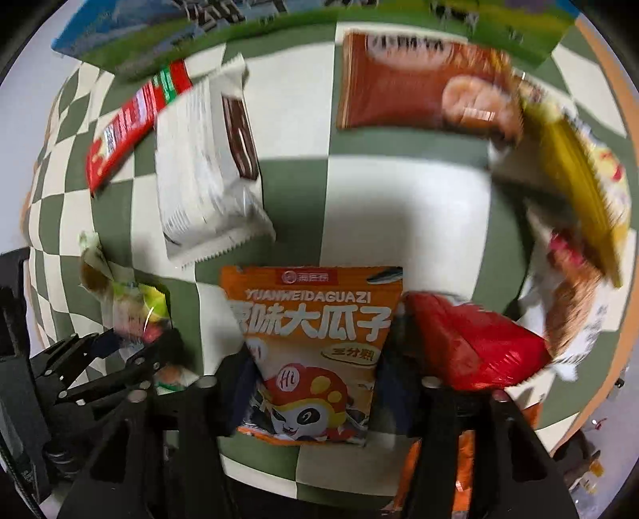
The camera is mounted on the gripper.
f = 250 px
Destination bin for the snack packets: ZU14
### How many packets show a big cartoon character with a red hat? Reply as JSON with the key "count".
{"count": 1}

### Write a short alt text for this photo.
Assorted wrapped snacks spread over a checkered table, seen from above a gripper.

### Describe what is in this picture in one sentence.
Several colourful snack packets lie scattered on a checkered surface, with black gripper parts reaching in from the bottom edge.

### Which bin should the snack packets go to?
Bin ZU14

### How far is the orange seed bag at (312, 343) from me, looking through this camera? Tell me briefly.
Approximately 9 cm.

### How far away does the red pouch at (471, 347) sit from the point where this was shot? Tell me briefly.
Maybe 7 cm.

